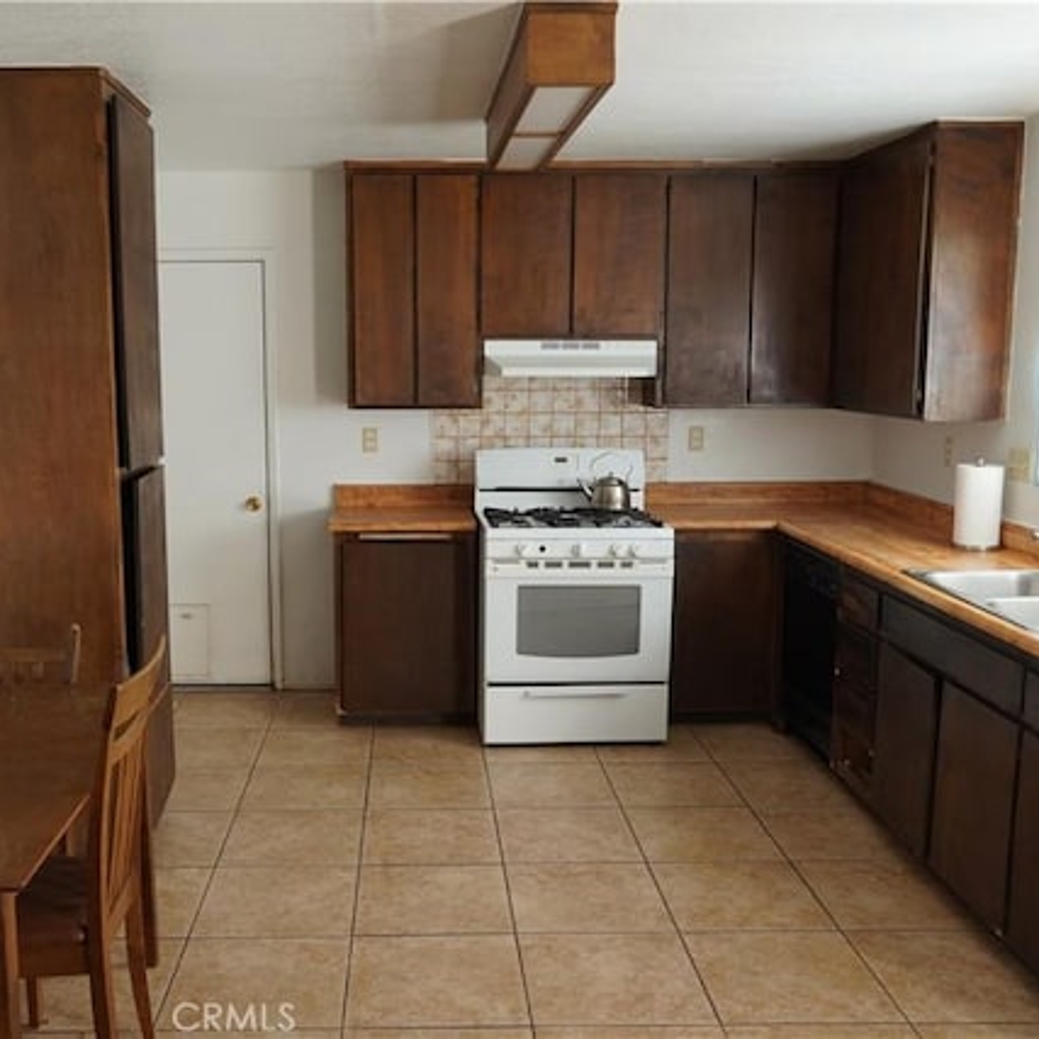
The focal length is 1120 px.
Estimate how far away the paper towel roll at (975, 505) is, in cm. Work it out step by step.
Endpoints: (980, 460), (975, 550)
Actual size ≈ 30.4 cm
Size in the image = √((980 − 975)² + (550 − 460)²) = 90 px
Distance = focal length × actual size ÷ size in the image = 1120 × 30.4 ÷ 90 = 378.3 cm
